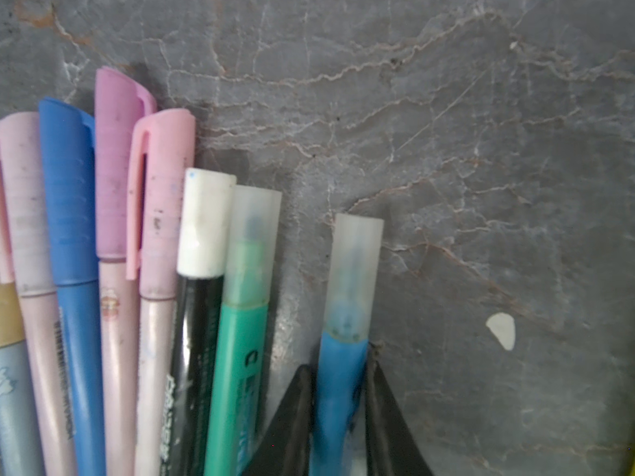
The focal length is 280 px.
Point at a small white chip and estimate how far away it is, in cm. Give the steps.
Location: (501, 330)
Endpoints: (494, 314), (515, 342)
Apparent size = sqrt((515 - 494)^2 + (342 - 314)^2) = 35 px
Real size ≈ 1.1 cm
Distance from the camera = focal length * real size / apparent size = 280 * 1.1 / 35 = 8.8 cm
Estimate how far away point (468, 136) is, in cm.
9.1
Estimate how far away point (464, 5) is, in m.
0.089
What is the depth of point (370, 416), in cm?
7.1
